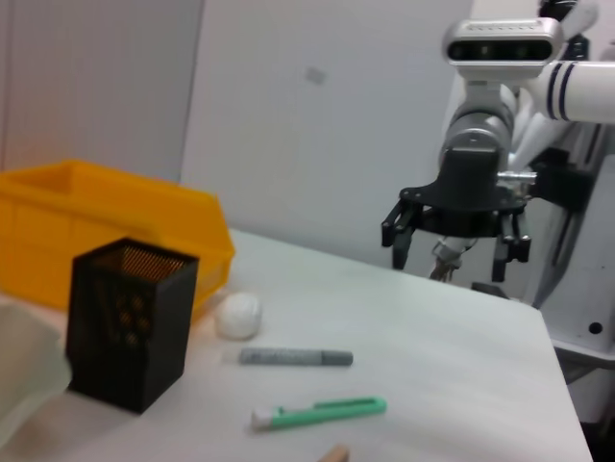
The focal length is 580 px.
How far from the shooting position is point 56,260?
57.5 centimetres

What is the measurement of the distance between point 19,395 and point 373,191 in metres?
0.627

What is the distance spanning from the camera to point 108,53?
70.8 centimetres

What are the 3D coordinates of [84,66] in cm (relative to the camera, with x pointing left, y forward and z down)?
(24.6, 67.1, -18.9)

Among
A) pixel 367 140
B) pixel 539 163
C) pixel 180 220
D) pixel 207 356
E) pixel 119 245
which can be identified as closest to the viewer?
pixel 119 245

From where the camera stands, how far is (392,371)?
1.960ft

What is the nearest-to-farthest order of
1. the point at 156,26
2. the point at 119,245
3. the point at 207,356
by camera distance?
the point at 119,245 → the point at 207,356 → the point at 156,26

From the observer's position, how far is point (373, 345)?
0.646 meters

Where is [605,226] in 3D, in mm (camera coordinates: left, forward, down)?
(-1013, 1966, -22)

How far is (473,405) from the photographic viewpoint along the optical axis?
22.06 inches

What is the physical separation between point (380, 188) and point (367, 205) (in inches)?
1.36

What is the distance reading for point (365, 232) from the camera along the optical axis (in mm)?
954

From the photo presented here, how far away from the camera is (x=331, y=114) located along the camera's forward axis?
914 millimetres

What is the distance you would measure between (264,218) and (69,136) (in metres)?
0.377

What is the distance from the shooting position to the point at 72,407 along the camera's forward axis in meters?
0.450

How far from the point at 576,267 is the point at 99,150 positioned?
1.768 meters

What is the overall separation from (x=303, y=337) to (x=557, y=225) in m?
1.750

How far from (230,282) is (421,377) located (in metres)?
0.272

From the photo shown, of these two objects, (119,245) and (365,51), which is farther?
(365,51)

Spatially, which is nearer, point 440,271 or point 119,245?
point 119,245

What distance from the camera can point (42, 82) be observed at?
610mm

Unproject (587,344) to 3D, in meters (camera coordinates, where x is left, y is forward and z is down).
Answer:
(-1.002, 2.070, 0.387)

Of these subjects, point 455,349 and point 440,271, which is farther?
point 440,271
